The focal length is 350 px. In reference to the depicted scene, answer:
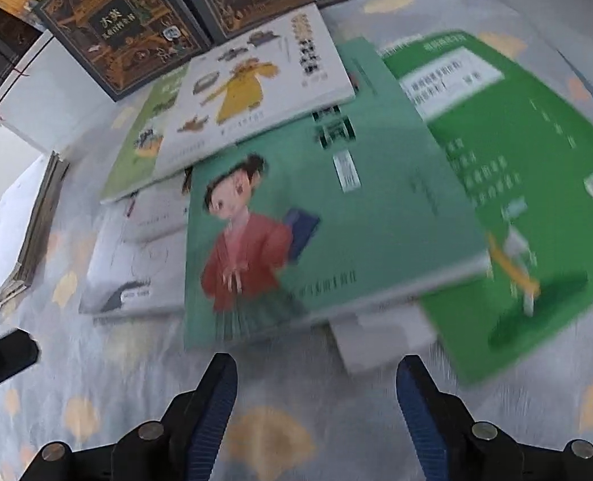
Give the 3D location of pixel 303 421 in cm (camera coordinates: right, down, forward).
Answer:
(0.3, 8.8, 15.5)

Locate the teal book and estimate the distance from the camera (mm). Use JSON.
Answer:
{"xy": [322, 223], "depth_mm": 176}

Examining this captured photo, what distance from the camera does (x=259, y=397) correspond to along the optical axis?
0.560 ft

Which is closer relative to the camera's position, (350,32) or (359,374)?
(359,374)

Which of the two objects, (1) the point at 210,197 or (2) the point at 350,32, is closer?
(1) the point at 210,197

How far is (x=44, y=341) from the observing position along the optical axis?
11.28 inches

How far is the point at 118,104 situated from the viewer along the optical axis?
1.581 ft

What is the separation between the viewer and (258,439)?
0.524 ft

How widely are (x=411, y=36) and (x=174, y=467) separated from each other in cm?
32.3

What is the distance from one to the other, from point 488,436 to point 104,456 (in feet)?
0.313

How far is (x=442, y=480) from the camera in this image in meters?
0.060

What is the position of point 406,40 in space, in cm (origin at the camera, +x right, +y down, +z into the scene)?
(9.1, -17.3, 25.4)

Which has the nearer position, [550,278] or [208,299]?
[550,278]

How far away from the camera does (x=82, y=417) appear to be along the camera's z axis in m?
0.218

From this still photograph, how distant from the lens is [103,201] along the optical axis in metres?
0.316

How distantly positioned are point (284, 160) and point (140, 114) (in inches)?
10.54

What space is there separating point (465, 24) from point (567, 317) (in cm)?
25.7

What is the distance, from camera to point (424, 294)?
152 millimetres
